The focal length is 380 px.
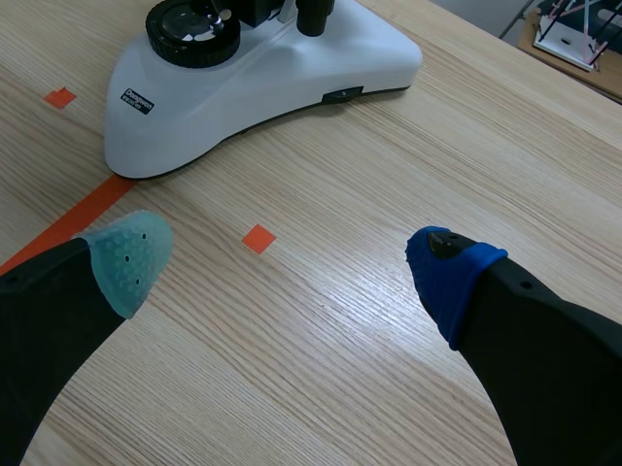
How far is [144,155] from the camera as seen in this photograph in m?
0.273

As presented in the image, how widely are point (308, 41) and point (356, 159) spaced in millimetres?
107

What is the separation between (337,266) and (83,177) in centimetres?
21.0

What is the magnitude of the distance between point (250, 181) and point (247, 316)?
0.114m

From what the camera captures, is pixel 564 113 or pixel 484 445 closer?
pixel 484 445

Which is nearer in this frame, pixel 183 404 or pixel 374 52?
pixel 183 404

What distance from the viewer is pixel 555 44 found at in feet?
3.187

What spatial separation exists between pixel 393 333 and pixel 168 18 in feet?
0.904

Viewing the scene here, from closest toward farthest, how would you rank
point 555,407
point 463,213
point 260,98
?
point 555,407
point 260,98
point 463,213

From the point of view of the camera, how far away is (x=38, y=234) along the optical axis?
0.881ft

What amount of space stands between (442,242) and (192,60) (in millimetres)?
229

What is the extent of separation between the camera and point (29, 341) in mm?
79

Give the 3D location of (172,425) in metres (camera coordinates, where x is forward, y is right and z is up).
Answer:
(0.231, -0.089, -0.120)

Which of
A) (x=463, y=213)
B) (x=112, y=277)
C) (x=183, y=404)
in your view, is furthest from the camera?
(x=463, y=213)

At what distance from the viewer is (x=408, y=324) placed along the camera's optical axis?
11.24 inches

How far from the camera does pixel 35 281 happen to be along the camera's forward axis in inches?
3.14

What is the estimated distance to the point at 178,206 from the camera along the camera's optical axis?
0.297 meters

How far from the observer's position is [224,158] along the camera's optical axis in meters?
0.323

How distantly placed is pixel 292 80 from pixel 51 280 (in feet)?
0.869

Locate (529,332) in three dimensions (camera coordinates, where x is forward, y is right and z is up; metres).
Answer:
(0.078, 0.044, -0.021)

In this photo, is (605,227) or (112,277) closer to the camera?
(112,277)

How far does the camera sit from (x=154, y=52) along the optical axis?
0.265m

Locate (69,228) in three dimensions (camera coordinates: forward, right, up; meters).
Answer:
(0.274, -0.181, 0.002)
